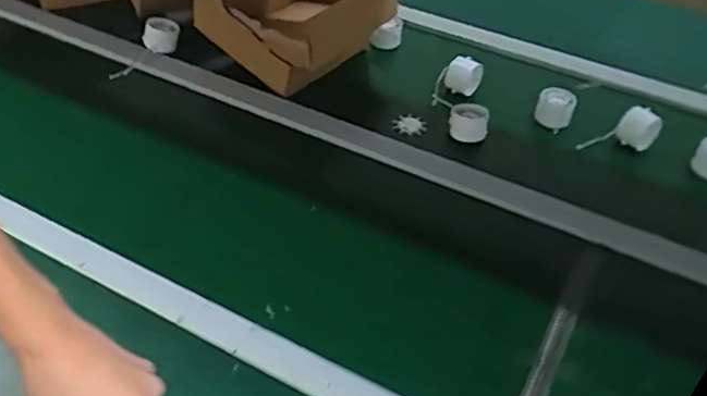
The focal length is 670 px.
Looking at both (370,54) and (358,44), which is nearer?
(358,44)

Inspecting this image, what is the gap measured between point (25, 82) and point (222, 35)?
288 mm

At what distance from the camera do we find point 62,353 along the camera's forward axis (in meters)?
0.432

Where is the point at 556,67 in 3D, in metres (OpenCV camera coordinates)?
(0.309, -0.199, 1.017)

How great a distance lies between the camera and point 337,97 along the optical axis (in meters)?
1.044

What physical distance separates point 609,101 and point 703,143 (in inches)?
5.79

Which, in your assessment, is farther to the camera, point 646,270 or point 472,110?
point 472,110

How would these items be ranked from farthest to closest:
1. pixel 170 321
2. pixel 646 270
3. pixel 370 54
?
pixel 370 54 → pixel 646 270 → pixel 170 321

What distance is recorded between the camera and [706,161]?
2.761 feet

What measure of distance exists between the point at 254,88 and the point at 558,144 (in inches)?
17.28

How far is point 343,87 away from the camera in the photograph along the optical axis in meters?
1.055

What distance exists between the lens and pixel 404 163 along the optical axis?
2.821ft

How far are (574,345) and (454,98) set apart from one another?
407 mm

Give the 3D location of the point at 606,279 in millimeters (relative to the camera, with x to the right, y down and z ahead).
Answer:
(308, 99, 811)

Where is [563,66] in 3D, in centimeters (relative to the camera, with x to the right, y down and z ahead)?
(32.1, -20.0, 101.7)

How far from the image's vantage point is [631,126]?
0.890 metres

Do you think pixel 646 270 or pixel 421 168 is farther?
pixel 421 168

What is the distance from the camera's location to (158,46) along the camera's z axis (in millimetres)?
1011

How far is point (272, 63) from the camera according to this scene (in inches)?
36.65

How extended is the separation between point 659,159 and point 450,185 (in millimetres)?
283

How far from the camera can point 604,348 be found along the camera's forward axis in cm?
68.4

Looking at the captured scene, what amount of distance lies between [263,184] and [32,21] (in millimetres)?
516

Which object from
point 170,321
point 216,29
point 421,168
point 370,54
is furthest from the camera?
point 370,54
